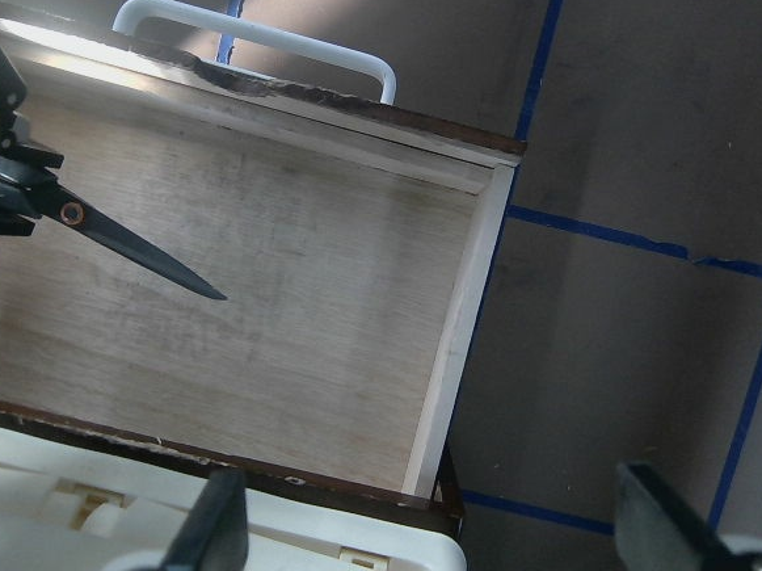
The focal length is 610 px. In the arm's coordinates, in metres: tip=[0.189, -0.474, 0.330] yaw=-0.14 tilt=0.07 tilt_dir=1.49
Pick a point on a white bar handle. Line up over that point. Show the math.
White bar handle: pixel (140, 7)
Where the gripper would land: (406, 341)
Error right in the picture ≈ -0.146 m
Error up in the picture ≈ 0.197 m
Picture right, in the arm's axes = (cos(yaw), sin(yaw)) = (cos(-0.14), sin(-0.14)) = (0.990, -0.140)
Picture up, in the arm's axes = (-sin(yaw), cos(yaw)) = (0.140, 0.990)
Move = error right · picture right + error up · picture up = -0.146 · (0.990, -0.140) + 0.197 · (0.140, 0.990) = (-0.117, 0.215) m
Target = tip + move = (0.189, -0.474) + (-0.117, 0.215) = (0.072, -0.259) m
Length of the move = √((-0.117)² + 0.215²) = 0.245 m
Lined up before the move (within 0.02 m)? 0.245 ≥ 0.02, so no
